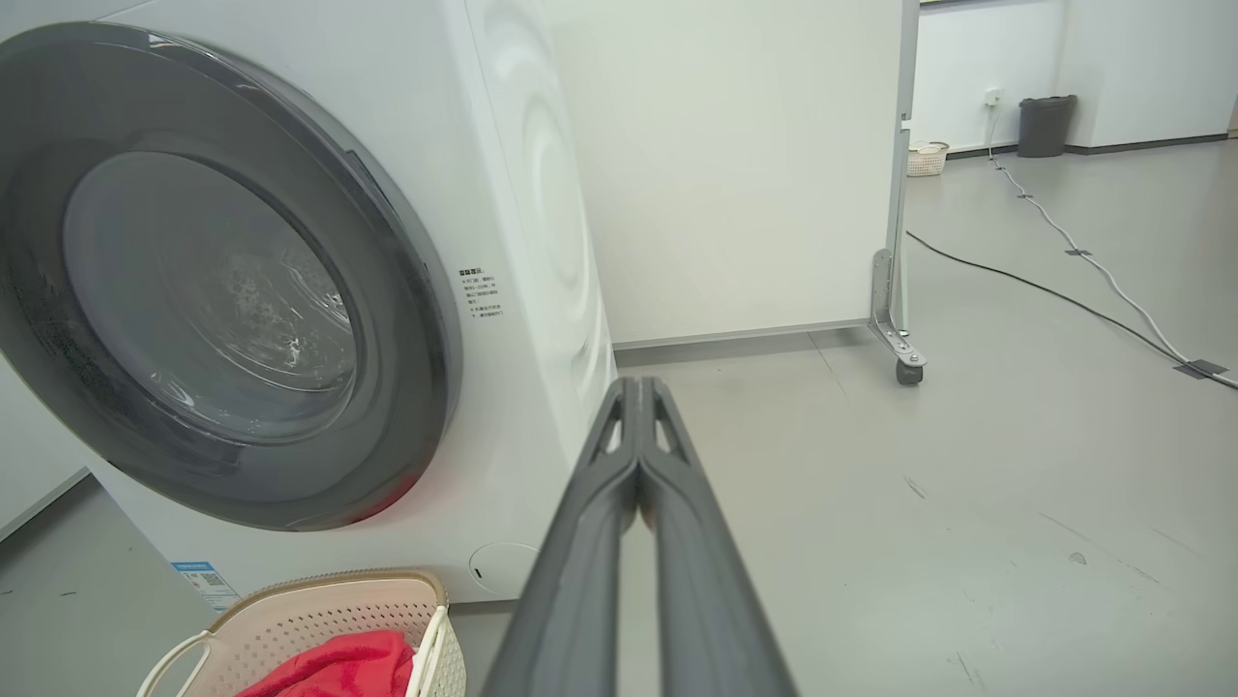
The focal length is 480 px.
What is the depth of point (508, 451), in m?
0.483
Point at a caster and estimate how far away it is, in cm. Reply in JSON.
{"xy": [909, 374], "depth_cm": 89.9}
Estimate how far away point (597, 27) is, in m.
0.761
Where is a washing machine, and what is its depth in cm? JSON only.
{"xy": [303, 316], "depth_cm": 45.5}
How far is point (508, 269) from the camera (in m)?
0.389
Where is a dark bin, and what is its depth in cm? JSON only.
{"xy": [1046, 112], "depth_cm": 217.0}
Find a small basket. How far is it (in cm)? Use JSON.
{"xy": [307, 611], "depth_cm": 55.0}
